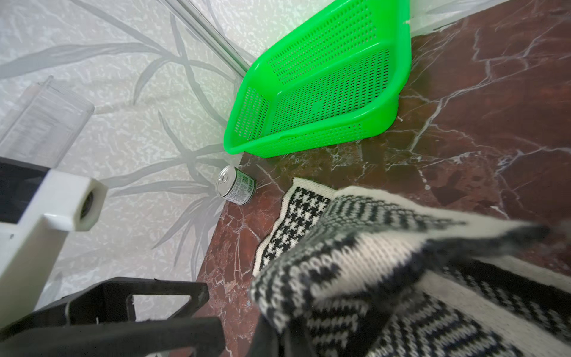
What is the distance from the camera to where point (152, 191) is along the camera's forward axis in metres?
0.471

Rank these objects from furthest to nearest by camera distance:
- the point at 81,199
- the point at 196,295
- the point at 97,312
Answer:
the point at 196,295, the point at 97,312, the point at 81,199

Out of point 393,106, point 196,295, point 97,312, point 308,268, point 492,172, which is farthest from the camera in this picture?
point 393,106

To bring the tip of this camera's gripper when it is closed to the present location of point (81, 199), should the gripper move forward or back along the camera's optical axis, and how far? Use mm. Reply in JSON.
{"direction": "forward", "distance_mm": 22}

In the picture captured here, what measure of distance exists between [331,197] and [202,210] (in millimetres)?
375

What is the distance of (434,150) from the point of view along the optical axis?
262 mm

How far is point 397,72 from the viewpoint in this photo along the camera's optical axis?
0.229 meters

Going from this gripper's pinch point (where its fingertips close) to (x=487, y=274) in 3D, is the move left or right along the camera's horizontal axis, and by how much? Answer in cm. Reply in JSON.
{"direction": "right", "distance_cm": 18.5}

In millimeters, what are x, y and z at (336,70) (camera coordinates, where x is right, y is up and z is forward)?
(127, 226, 440)

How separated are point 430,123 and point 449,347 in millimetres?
243

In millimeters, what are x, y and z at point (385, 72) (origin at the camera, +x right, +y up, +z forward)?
(188, 176, 352)

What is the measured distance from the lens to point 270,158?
48.5 cm

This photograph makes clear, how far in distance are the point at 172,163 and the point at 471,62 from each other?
58.3cm

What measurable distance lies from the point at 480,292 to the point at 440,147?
0.159 metres

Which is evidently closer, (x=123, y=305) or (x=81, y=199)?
(x=81, y=199)

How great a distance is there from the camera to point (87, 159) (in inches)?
15.45

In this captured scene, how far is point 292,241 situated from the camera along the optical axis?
0.345 m

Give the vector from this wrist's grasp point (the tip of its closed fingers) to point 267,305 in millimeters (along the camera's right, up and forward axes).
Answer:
(-4, 10, -26)

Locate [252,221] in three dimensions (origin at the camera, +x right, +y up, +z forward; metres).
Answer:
(-0.058, -0.085, 0.443)

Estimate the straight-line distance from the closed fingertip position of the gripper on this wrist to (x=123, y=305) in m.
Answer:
0.148

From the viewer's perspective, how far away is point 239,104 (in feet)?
1.622

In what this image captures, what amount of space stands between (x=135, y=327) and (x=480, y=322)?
253 millimetres

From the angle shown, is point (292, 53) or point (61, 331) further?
point (292, 53)

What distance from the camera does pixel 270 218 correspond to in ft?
1.356

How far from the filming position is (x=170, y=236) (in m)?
0.501

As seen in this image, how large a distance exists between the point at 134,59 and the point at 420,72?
556mm

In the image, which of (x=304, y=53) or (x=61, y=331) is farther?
(x=304, y=53)
